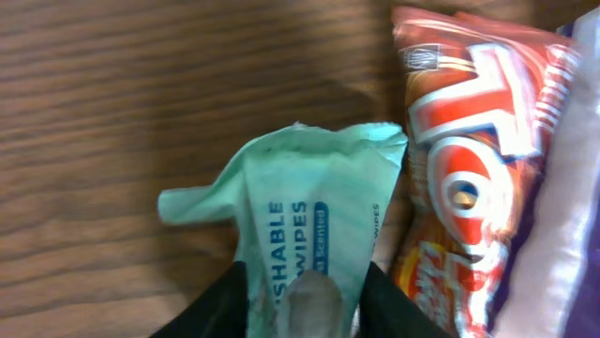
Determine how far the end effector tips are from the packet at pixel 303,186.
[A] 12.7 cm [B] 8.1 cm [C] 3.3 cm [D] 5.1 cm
[C] 3.3 cm
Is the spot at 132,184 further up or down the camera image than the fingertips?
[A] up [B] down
[A] up
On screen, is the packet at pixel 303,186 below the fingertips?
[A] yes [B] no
[B] no
